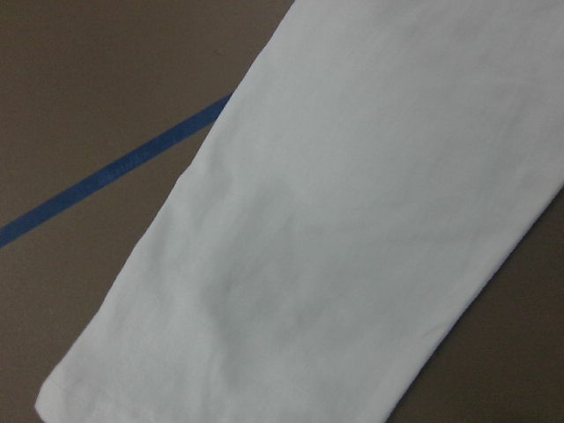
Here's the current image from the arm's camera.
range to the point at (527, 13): 0.22 m
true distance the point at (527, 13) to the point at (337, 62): 0.10 m
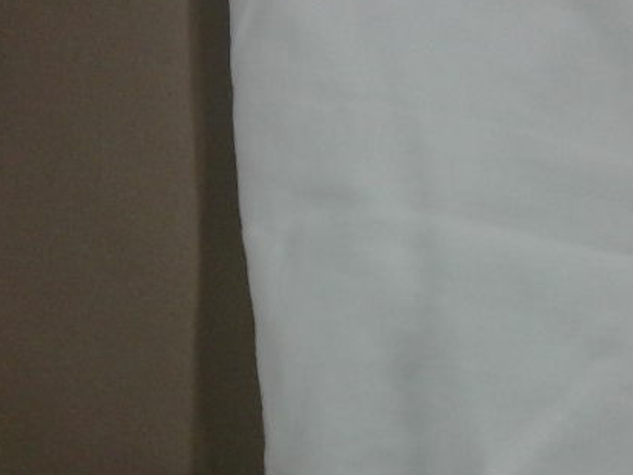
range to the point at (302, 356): 0.17 m
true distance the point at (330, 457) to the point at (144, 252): 0.06 m
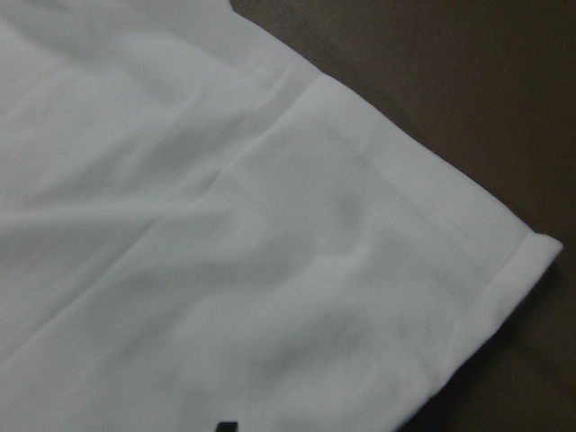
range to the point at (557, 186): 0.16 m
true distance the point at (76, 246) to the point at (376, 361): 0.14 m
